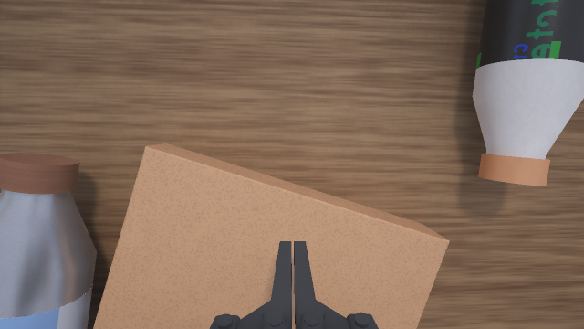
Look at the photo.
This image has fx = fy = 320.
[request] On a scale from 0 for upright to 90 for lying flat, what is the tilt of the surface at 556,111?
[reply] About 70°.
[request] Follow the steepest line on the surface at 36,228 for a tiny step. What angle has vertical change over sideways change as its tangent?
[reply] About 42°.
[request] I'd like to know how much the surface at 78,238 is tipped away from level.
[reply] About 89°.
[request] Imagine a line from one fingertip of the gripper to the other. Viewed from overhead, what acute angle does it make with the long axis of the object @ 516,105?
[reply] About 84°.
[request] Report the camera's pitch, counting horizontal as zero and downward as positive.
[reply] About 83°.
